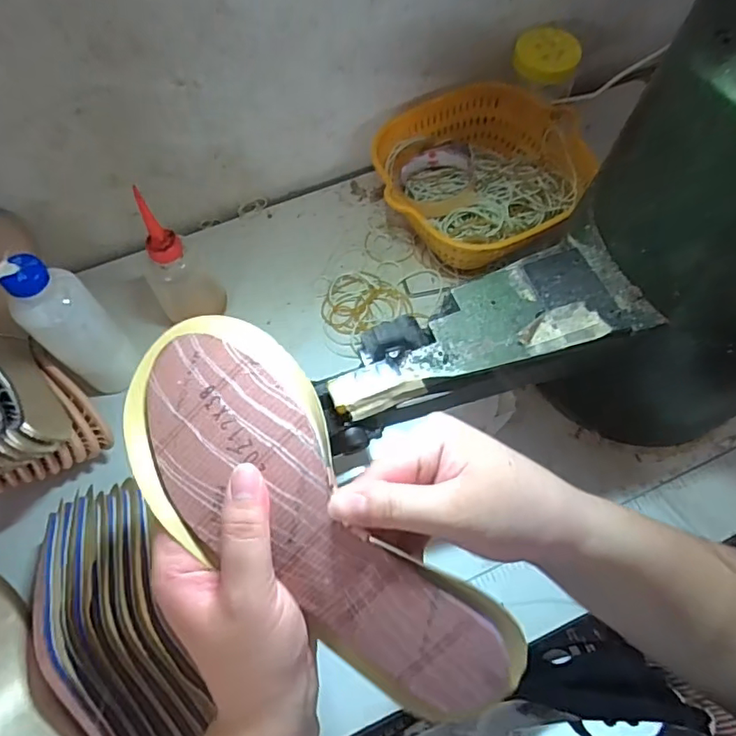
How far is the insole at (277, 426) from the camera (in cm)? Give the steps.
Opposite edges: (152, 344), (469, 719)
Actual size ≈ 24.8 cm
Apparent size = √((469 − 152)² + (719 − 344)²) = 491 px
Focal length ≈ 530 px
Distance = focal length × actual size ÷ apparent size = 530 × 24.8 ÷ 491 = 26.8 cm
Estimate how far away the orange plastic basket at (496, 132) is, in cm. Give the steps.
Opposite edges: (390, 208), (576, 115)
Actual size ≈ 22.9 cm
Apparent size = √((576 − 390)² + (208 − 115)²) = 208 px
Distance = focal length × actual size ÷ apparent size = 530 × 22.9 ÷ 208 = 58.4 cm
